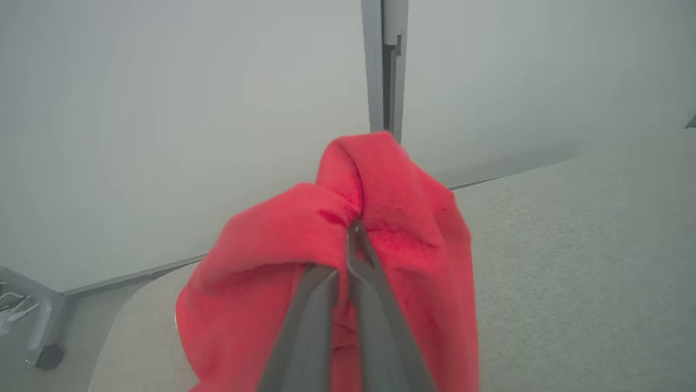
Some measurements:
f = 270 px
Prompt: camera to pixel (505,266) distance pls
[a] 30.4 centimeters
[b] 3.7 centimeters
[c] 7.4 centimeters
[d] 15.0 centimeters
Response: a

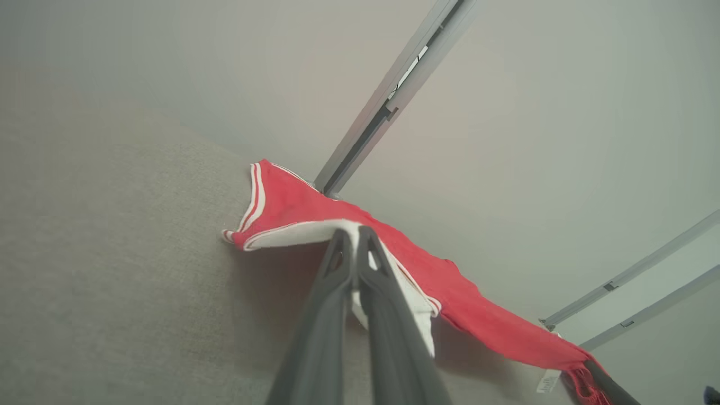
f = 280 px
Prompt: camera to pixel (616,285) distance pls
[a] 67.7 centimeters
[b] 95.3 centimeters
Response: b

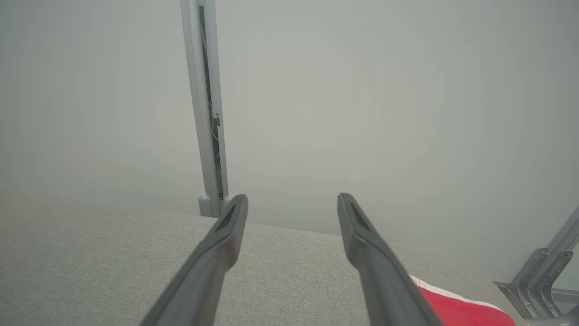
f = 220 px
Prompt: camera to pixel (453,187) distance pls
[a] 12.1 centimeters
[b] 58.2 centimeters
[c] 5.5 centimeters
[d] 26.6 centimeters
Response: b

